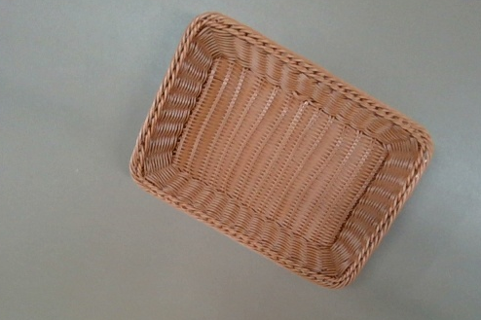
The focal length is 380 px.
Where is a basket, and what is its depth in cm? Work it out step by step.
Pixel: (257, 143)
Endpoints: (159, 88), (394, 217)
Span in the image = √((394 - 159)² + (217 - 88)²) = 268 px
True span ≈ 34.4 cm
Distance = focal length × true span / span in the image = 380 × 34.4 / 268 = 48.8 cm
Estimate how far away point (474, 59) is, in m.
0.497
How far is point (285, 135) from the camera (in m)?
0.534
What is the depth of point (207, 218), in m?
0.516
